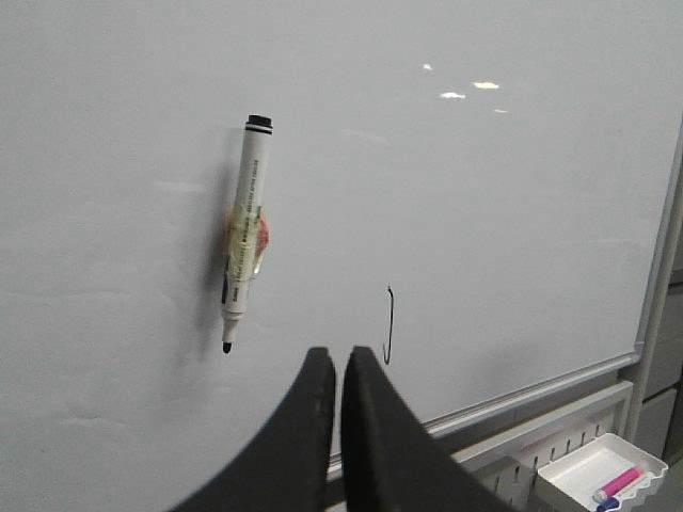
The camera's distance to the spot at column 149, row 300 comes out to 27.9 centimeters.
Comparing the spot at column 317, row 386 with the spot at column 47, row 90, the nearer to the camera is the spot at column 317, row 386.
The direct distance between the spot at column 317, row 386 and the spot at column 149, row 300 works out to 21.1 centimeters.
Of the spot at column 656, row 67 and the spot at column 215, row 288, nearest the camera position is the spot at column 215, row 288.
